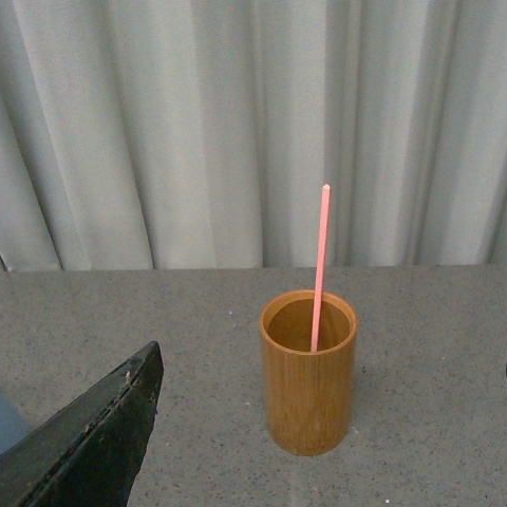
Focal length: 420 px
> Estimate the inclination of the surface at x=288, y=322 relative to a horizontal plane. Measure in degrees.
85
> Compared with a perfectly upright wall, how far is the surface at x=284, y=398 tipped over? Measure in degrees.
2
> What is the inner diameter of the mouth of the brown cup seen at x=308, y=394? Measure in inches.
3
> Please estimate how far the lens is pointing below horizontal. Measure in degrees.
30
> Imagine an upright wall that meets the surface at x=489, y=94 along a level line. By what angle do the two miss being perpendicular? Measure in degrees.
88
